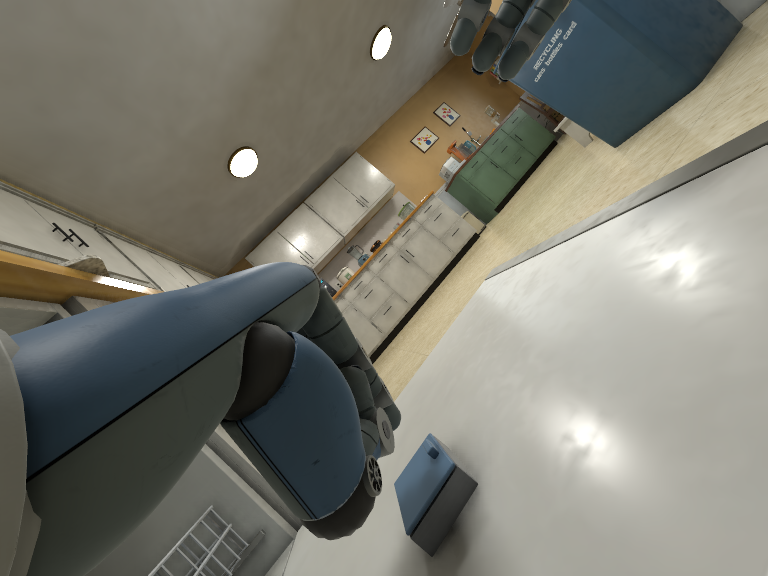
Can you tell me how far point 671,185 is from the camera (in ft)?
0.966

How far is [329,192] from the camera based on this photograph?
160.24 inches

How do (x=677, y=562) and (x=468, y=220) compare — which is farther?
(x=468, y=220)

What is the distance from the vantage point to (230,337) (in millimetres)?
96

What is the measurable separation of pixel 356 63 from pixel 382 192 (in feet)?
4.916

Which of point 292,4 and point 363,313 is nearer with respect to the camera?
point 292,4

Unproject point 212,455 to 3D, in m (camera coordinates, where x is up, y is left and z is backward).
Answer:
(-0.350, 0.358, -0.596)

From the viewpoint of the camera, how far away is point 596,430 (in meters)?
0.177

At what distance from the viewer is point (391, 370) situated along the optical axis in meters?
2.035

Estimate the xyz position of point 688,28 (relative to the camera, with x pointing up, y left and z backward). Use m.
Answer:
(0.934, -1.096, -1.027)

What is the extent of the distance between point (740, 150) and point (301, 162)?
397.6cm

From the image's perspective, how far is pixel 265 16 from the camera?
2.077m

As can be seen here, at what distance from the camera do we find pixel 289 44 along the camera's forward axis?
2.383 metres

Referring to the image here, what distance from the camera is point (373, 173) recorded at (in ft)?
13.721

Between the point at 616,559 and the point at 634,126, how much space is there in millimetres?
1651

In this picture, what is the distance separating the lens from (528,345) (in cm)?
31.7

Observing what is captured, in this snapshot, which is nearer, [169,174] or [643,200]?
[643,200]

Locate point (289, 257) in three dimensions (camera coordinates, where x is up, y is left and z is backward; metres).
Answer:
(0.411, 1.275, -3.851)

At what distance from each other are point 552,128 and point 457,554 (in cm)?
634.1

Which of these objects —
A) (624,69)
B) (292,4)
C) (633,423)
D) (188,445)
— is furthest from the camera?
(292,4)

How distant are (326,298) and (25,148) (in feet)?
8.111

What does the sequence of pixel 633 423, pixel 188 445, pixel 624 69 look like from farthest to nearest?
pixel 624 69
pixel 633 423
pixel 188 445

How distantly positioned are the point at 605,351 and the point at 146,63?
8.544ft
